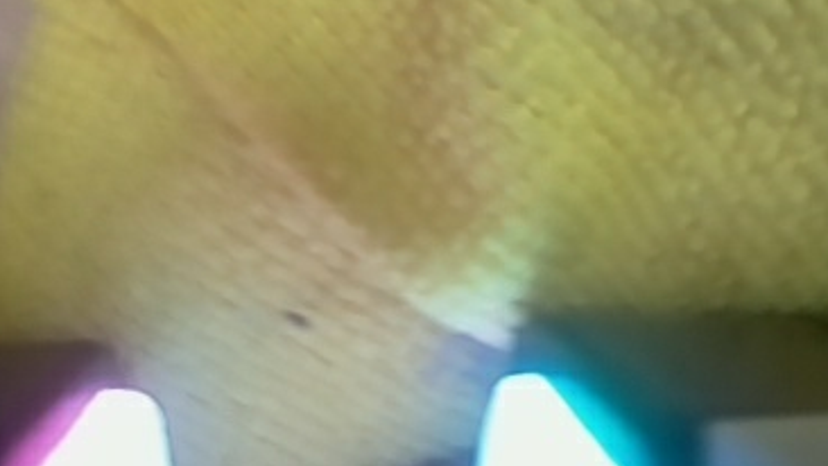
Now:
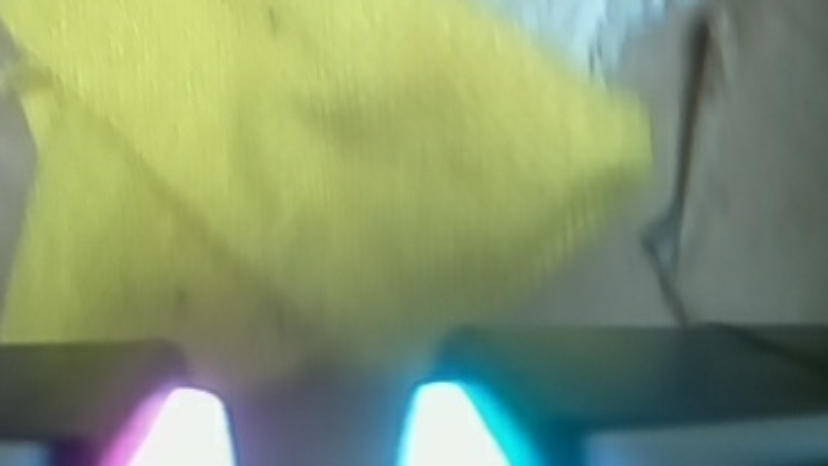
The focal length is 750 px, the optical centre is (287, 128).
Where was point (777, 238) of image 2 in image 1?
out of view
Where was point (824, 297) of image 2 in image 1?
out of view
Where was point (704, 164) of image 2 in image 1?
out of view
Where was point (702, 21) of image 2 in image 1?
out of view
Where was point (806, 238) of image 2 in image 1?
out of view
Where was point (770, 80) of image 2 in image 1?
out of view
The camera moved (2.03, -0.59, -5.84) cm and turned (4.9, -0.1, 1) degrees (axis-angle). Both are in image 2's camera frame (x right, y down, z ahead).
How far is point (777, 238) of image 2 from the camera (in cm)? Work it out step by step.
In image 1: out of view, so can't triangulate
Depth by eye ≈ 13.6 cm
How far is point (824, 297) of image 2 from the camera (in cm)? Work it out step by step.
In image 1: out of view, so can't triangulate
Depth by eye ≈ 13.6 cm
